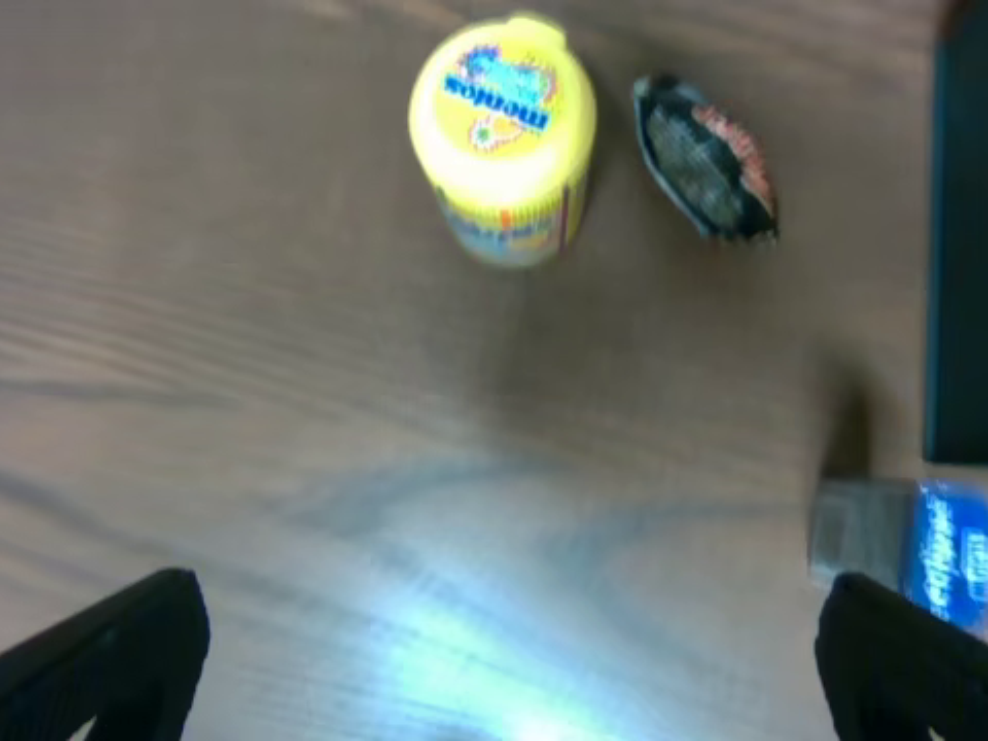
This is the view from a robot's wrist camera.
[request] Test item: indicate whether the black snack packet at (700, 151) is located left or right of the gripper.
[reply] Right
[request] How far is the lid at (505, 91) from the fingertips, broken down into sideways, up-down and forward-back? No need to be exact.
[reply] 0 mm to the right / 60 mm up / 138 mm forward
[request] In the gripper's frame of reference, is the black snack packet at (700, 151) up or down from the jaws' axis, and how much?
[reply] 34 mm up
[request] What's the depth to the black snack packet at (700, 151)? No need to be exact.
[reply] 268 mm
